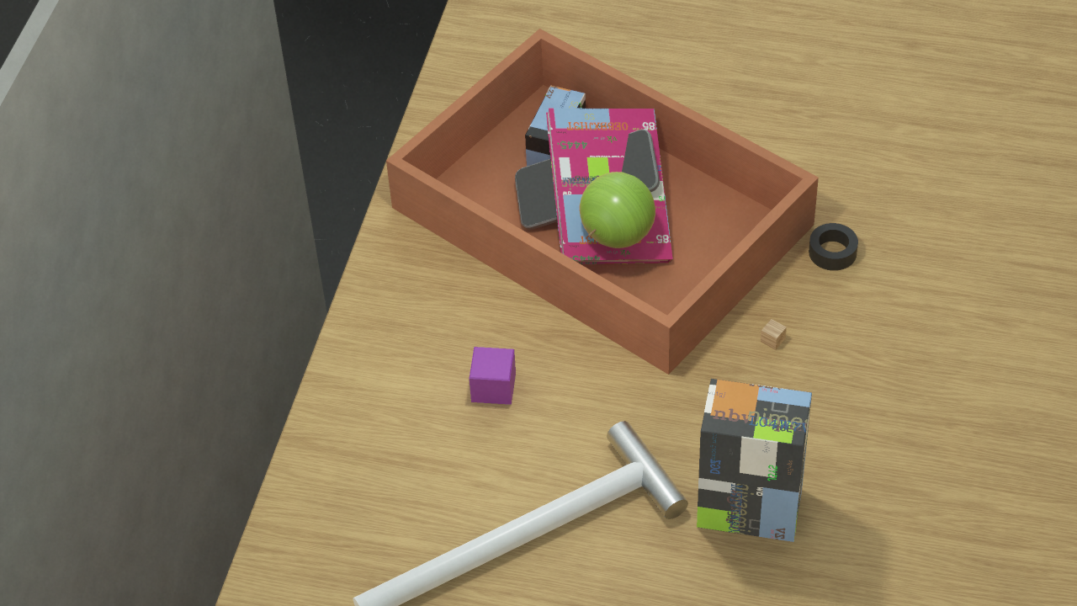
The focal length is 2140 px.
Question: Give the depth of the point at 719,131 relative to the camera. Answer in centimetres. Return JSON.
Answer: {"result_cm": 230}

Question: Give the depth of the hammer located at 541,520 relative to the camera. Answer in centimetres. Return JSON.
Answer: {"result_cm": 205}

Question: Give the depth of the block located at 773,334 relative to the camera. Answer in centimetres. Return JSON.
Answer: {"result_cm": 219}

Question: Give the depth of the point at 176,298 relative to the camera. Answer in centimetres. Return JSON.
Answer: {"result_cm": 271}

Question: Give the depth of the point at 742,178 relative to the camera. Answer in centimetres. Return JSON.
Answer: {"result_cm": 232}

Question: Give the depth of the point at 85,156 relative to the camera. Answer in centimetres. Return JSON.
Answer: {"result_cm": 235}

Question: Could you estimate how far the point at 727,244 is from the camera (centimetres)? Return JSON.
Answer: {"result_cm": 230}

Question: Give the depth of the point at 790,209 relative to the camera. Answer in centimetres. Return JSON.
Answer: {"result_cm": 224}

